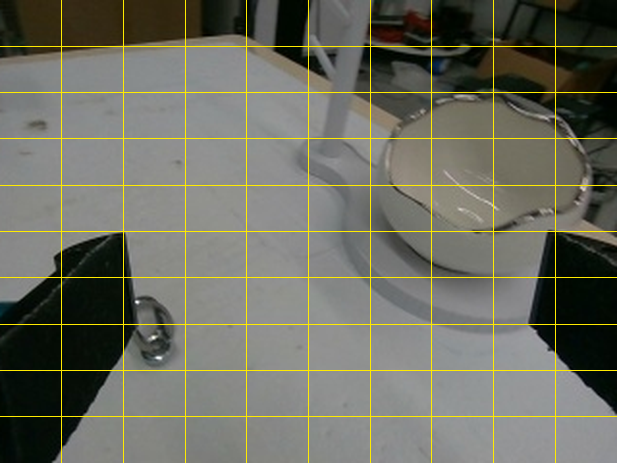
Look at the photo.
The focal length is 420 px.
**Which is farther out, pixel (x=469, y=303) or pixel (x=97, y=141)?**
pixel (x=97, y=141)

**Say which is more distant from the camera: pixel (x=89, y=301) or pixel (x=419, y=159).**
pixel (x=419, y=159)

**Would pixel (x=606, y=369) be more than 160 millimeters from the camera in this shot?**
Nope

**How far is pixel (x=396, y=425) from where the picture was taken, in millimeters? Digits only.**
226

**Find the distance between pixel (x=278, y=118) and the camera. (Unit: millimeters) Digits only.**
490

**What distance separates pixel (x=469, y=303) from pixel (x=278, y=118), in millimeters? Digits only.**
308

